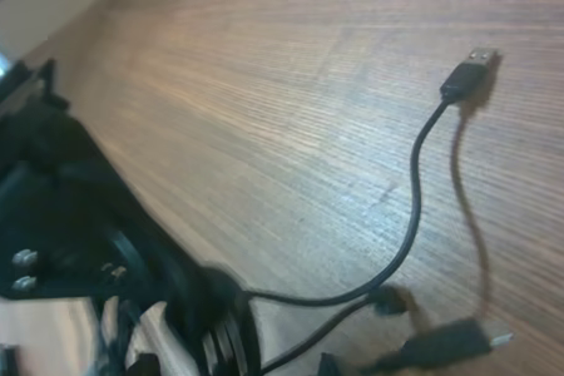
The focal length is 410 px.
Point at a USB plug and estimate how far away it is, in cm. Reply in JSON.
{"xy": [464, 82], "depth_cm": 20.0}
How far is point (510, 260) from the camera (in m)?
0.167
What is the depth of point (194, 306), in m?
0.140
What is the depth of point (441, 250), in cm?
18.7
